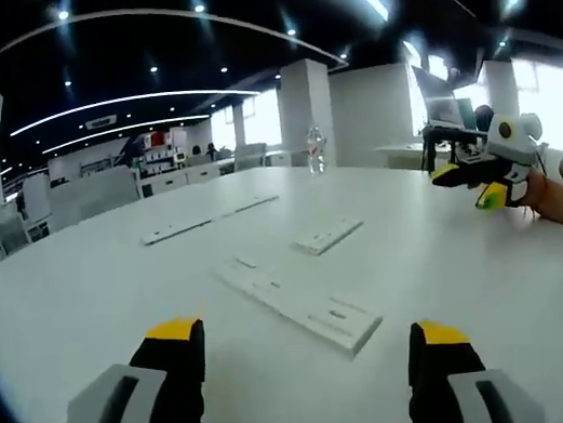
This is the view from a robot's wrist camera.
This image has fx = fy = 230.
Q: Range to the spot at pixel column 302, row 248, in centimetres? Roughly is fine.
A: 25
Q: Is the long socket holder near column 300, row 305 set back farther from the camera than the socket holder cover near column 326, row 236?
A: no
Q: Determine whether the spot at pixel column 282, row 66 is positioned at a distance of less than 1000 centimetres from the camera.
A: yes
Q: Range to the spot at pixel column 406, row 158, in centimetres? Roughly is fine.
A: 199
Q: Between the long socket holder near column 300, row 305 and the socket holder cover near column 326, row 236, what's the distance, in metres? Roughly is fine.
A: 0.12
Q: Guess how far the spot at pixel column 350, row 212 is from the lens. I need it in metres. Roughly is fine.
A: 0.35
